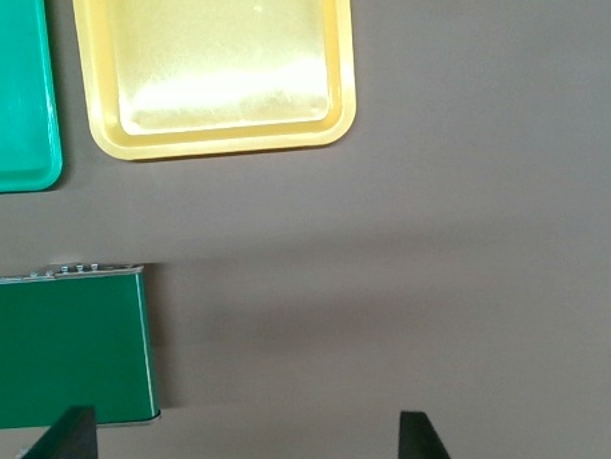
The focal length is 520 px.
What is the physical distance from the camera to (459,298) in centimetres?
57.0

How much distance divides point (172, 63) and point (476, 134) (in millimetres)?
323

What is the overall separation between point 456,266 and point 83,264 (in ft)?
1.33

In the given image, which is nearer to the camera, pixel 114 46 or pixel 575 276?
pixel 114 46

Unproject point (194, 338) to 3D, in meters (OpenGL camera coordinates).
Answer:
(-0.123, -0.120, -0.565)

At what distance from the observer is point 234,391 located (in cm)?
57.5

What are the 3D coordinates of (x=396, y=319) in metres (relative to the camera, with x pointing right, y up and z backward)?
(0.100, -0.099, -0.571)

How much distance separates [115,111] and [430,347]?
421 mm

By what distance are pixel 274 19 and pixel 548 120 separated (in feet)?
1.00

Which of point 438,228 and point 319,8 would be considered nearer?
point 319,8

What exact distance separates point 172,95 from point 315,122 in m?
0.15

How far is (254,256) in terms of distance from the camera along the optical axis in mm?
555

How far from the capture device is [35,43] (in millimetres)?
514

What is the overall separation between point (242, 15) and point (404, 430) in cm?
47.3

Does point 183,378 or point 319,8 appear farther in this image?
point 183,378

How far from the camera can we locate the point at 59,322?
0.49 m

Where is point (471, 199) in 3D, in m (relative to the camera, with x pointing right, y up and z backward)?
(0.176, 0.032, -0.556)

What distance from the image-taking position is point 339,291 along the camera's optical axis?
1.850ft

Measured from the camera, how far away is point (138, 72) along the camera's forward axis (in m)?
0.52

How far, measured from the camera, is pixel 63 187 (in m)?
0.54

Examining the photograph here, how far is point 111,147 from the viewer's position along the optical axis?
1.665 feet
